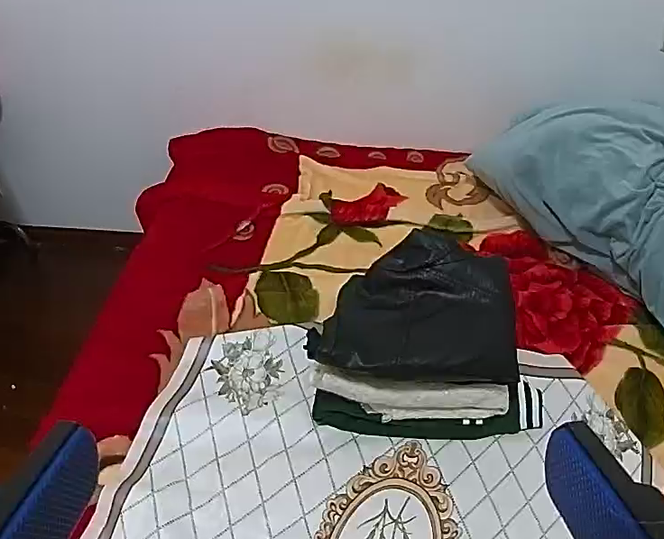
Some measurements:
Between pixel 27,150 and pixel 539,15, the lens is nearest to pixel 539,15.
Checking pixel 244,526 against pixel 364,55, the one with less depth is pixel 244,526.
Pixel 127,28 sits 4.0 feet from the camera.
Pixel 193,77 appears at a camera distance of 4.3 feet.
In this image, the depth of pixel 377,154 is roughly 4.4 feet.
